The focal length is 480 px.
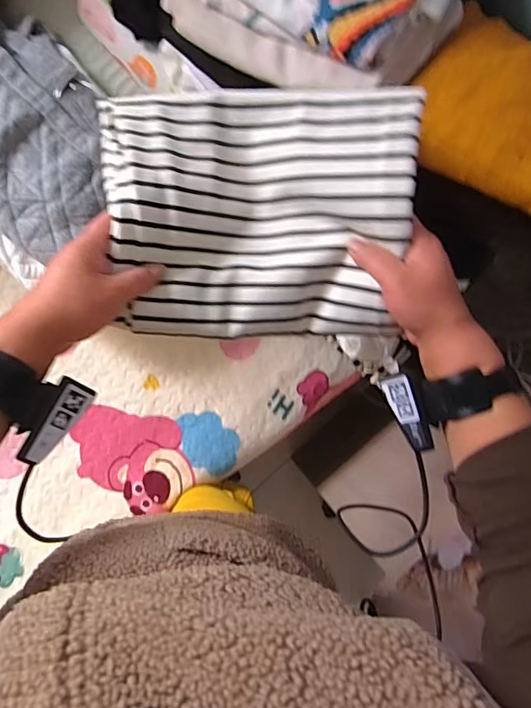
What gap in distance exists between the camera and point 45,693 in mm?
189

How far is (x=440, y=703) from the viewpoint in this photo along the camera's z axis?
0.18 m

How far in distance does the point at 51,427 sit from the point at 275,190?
0.27 meters

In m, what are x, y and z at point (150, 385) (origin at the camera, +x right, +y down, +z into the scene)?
(-0.208, 0.057, 0.870)

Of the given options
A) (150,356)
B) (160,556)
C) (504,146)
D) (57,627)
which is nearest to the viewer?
(57,627)

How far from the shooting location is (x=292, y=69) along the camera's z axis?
1.751ft

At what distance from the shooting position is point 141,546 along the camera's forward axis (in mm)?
367

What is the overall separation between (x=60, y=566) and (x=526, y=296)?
2.759ft

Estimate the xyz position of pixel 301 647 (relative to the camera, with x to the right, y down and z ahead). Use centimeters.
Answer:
(1.5, 12.2, 20.0)

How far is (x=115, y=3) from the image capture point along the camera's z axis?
2.369ft

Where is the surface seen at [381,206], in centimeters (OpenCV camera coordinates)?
(9.4, -11.9, 39.0)

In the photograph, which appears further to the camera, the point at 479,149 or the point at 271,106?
the point at 479,149

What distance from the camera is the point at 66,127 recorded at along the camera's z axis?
677 mm

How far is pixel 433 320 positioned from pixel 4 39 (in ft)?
2.43

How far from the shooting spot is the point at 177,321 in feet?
1.43

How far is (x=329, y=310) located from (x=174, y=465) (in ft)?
1.77

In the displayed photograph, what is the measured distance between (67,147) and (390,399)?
22.33 inches

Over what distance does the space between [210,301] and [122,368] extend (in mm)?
480

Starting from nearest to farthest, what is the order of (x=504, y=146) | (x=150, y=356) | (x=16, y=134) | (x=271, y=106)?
1. (x=271, y=106)
2. (x=504, y=146)
3. (x=16, y=134)
4. (x=150, y=356)

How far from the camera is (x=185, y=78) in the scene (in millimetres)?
713

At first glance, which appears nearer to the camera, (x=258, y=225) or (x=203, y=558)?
(x=203, y=558)

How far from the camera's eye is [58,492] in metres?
0.85

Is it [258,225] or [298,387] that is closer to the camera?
[258,225]
